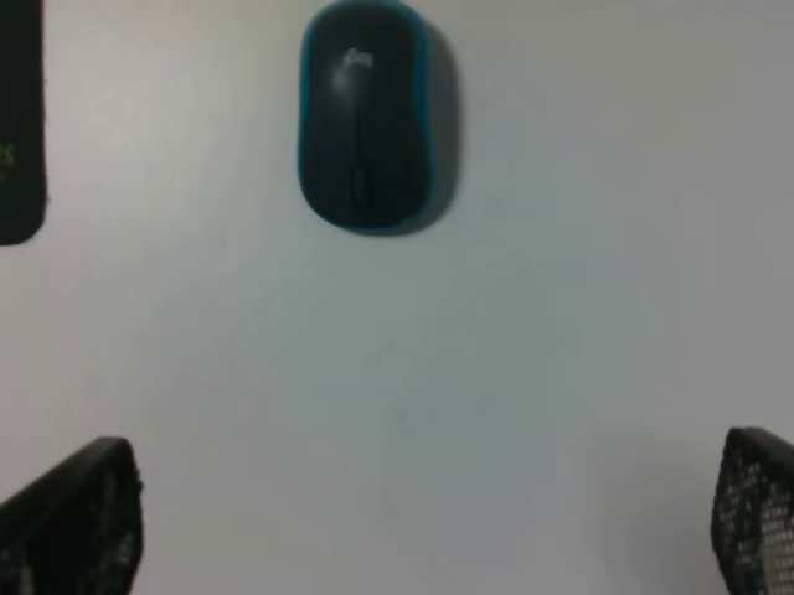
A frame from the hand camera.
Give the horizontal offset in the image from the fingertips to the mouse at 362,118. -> 1.6 centimetres to the left
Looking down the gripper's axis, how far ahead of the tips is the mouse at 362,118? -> 19.9 centimetres
